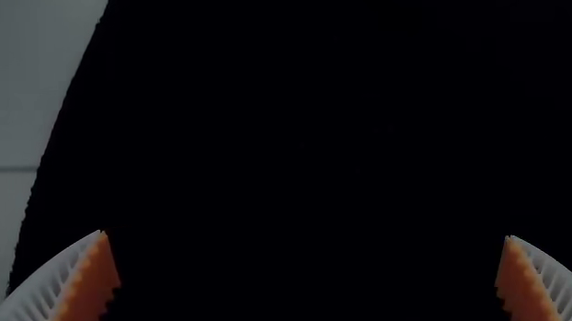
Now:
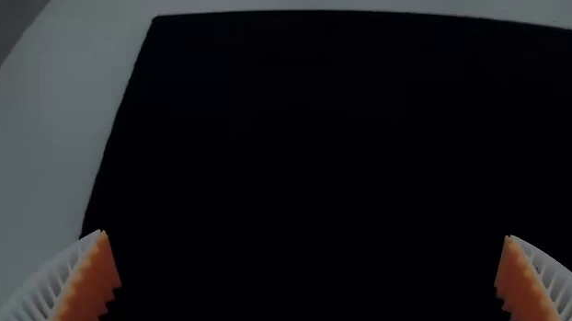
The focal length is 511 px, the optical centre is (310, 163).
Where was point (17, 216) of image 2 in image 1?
[34, 20]
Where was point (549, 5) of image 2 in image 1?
out of view
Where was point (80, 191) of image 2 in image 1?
out of view
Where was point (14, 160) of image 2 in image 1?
out of view
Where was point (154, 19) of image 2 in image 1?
out of view
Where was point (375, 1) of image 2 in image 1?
out of view
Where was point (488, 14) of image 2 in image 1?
out of view
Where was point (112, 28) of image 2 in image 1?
out of view
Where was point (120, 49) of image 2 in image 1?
out of view
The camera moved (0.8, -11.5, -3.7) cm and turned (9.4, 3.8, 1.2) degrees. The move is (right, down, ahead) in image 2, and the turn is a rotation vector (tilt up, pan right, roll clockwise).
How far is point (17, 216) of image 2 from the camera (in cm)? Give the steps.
Match in image 1: (34, 20)
Lens distortion: too large to triangulate
Estimated depth ~ 41.8 cm
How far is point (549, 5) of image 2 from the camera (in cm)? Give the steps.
Match in image 1: out of view, so can't triangulate
Estimated depth ~ 87.1 cm
